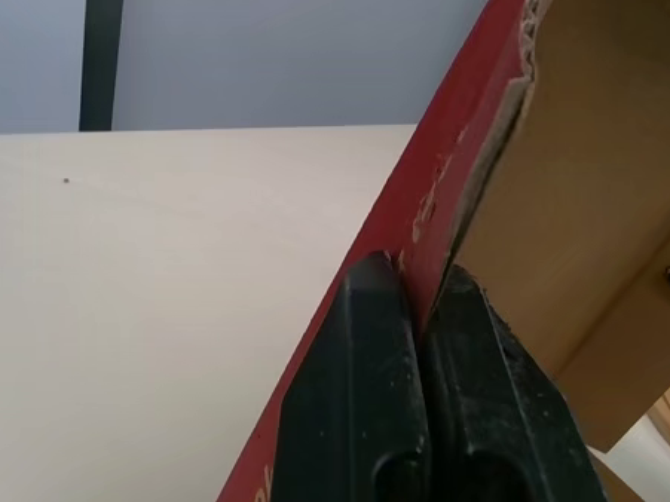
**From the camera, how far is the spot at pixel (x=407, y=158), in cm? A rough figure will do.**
11 centimeters.

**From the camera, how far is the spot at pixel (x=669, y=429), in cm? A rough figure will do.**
40 centimeters.

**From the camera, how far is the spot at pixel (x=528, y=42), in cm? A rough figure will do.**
6 centimeters.

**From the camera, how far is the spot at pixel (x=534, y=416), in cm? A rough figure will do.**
6 centimeters.

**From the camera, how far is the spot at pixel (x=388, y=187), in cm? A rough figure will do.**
11 centimeters.

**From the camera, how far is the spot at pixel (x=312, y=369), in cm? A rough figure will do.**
7 centimeters.

